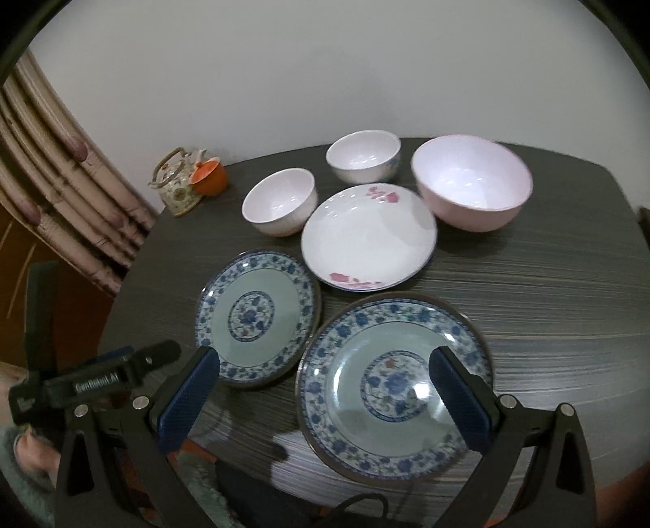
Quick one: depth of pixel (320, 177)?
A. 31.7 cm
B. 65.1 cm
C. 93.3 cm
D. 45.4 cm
D.
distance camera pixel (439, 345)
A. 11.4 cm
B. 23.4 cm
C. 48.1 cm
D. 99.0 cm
B.
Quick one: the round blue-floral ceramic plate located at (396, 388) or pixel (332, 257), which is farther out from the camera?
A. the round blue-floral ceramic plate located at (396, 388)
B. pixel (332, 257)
B.
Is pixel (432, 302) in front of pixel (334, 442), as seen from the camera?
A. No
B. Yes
A.
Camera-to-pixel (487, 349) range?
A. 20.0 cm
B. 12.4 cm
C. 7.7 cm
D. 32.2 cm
A.
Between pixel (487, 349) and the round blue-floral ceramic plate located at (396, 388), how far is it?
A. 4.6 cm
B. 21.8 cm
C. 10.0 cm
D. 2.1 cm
C.
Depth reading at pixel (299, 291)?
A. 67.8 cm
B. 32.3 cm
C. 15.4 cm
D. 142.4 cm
B.
